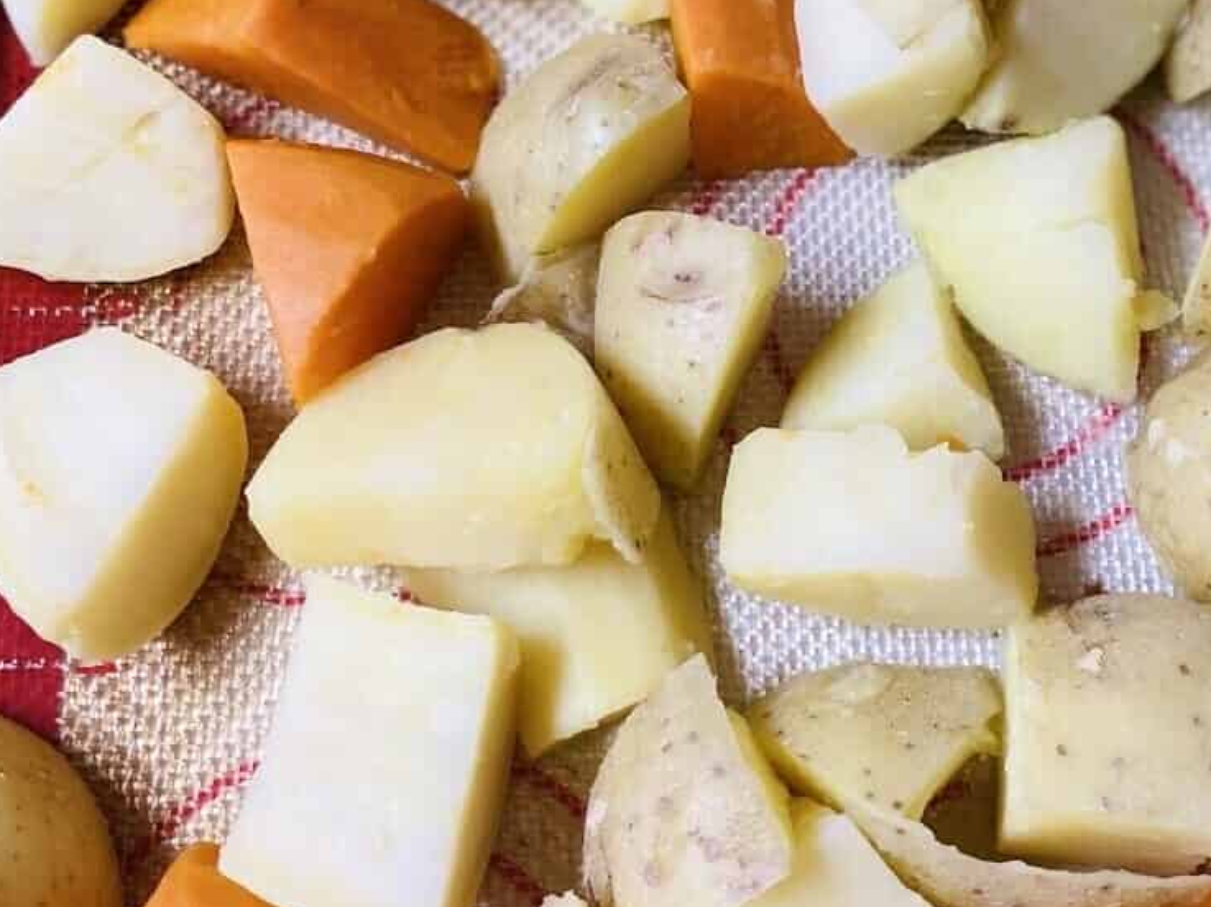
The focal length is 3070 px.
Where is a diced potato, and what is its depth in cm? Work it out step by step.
Pixel: (454, 459)
Endpoints: (250, 483), (631, 447)
Apparent size = sqrt((631 - 250)**2 + (483 - 447)**2) = 383 px
True size ~ 4.8 cm
Depth = focal length * true size / apparent size = 3070 * 4.8 / 383 = 38.5 cm
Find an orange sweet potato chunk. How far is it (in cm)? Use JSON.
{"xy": [331, 48], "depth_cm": 42.0}
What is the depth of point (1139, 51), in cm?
42.9
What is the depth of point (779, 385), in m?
0.41
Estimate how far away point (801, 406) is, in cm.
40.5
